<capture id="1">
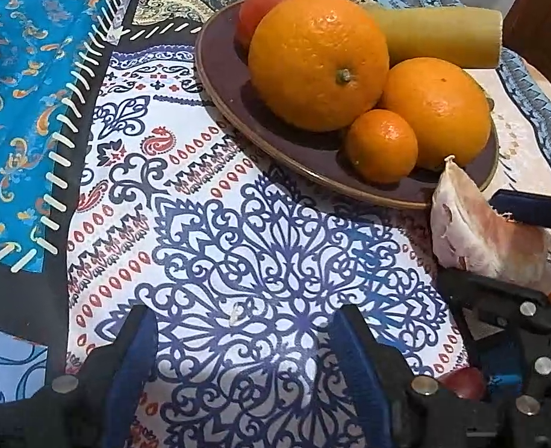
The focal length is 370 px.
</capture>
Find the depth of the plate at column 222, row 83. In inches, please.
6.9
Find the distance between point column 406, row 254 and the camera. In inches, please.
6.5
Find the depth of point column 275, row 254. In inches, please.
5.9
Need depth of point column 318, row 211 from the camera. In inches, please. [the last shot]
6.6
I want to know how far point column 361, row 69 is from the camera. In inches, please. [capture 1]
5.8
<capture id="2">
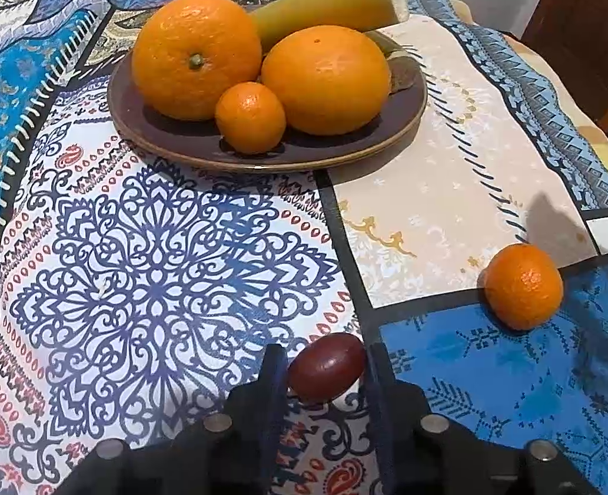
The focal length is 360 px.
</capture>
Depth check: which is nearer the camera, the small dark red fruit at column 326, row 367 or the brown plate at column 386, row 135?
small dark red fruit
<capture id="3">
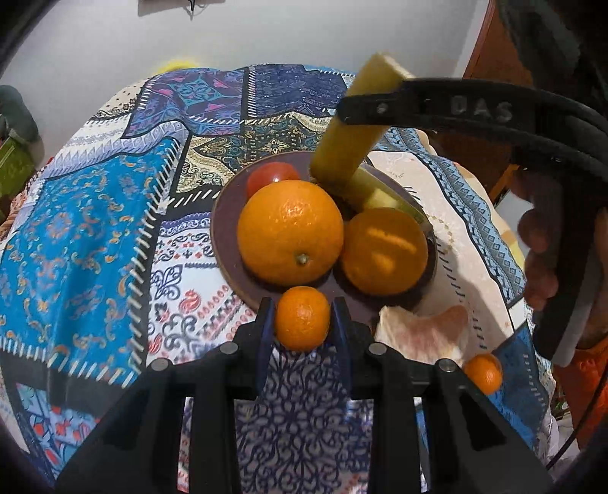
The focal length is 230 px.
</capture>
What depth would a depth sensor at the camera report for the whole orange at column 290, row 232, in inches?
4.9
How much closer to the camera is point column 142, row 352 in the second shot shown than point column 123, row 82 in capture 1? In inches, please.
2.1
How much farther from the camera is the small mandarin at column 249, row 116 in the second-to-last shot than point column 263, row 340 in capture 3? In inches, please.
2.3
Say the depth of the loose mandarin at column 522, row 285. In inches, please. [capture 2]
4.9
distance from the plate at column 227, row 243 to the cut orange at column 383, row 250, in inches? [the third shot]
4.3
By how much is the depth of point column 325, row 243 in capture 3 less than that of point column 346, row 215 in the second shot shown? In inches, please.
1.1
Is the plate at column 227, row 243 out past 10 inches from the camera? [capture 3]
no
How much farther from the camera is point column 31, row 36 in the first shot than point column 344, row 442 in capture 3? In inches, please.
2.8
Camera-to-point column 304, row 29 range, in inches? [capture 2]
6.3
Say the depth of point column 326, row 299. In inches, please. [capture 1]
5.7
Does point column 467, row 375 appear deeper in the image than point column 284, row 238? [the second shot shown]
no
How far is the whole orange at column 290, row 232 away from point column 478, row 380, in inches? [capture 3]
6.9
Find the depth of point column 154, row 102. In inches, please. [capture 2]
6.1
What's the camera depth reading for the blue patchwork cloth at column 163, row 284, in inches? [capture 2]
5.4
